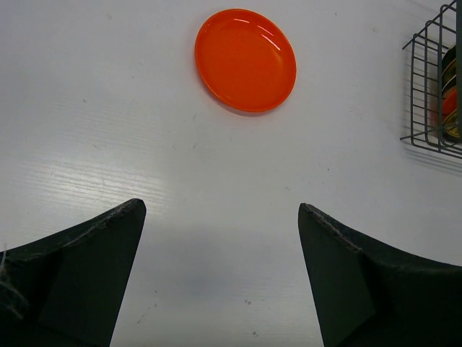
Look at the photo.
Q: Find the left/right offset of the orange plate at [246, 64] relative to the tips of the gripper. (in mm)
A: 25 mm right
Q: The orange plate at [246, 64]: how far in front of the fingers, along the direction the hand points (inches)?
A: 11.6 in
